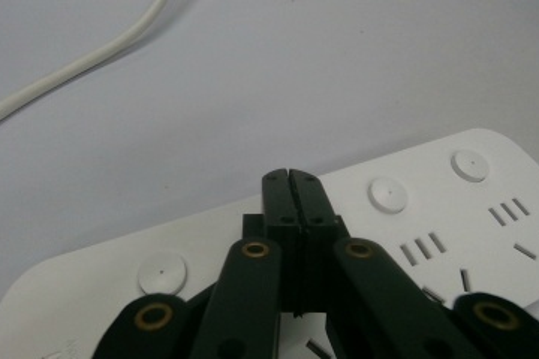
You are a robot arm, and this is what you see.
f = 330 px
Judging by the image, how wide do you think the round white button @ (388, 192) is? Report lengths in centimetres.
About 1.4 cm, judging by the image.
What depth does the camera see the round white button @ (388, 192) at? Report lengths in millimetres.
Roughly 120 mm from the viewpoint.
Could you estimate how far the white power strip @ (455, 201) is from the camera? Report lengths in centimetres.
I'd estimate 12.3 cm.
